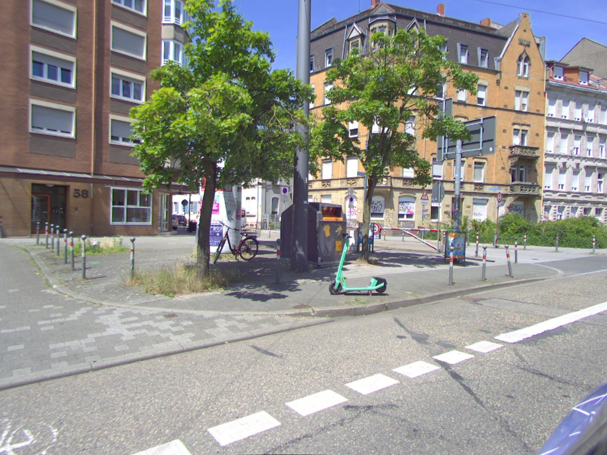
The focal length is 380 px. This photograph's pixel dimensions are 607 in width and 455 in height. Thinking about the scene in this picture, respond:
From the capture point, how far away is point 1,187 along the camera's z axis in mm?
18280

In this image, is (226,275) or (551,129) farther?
(551,129)

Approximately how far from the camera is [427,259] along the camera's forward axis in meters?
14.3

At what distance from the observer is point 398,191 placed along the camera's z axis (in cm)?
3230

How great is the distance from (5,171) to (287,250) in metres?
16.4

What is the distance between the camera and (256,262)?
1122 centimetres

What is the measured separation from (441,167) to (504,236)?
962 centimetres

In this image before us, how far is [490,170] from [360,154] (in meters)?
28.2

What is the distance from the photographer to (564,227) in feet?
79.5

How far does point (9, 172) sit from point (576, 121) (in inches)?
1886

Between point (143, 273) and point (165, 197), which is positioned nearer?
point (143, 273)

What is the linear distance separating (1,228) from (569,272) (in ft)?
81.0

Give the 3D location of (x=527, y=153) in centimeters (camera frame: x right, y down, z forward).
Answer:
(2061, -660, 3597)

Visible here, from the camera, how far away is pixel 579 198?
3984cm

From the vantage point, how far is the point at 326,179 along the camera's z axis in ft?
116

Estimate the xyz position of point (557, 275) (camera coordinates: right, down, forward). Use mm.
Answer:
(7596, 1388, 11784)

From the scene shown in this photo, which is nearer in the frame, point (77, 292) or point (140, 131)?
point (77, 292)

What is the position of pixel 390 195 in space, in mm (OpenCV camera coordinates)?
(7315, -2621, 32206)

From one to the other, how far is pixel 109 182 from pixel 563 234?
1066 inches

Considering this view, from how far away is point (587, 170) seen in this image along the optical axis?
40.2m

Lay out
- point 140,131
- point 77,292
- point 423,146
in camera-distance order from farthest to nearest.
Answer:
point 423,146, point 140,131, point 77,292

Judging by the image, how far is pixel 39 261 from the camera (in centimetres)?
1054

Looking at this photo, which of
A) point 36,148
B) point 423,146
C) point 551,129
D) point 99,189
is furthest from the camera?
point 551,129
